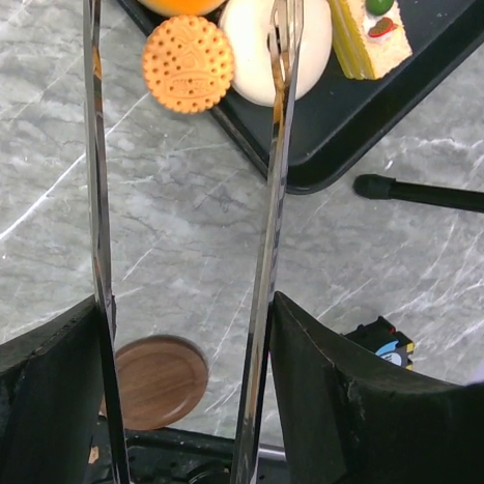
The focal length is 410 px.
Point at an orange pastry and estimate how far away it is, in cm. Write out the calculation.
Position in the image: (187, 56)
Edge pixels: (142, 64), (233, 64)
Size in the image = 233 - 142 = 91 px
Physical size: about 4.7 cm
Depth = focal length * physical size / size in the image = 410 * 4.7 / 91 = 21.2 cm
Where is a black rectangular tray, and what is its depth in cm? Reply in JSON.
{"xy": [345, 114], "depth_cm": 28.3}
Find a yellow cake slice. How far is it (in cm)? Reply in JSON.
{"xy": [370, 44], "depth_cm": 23.2}
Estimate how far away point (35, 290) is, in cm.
27.2
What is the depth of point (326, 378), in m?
0.074
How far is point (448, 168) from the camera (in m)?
0.328
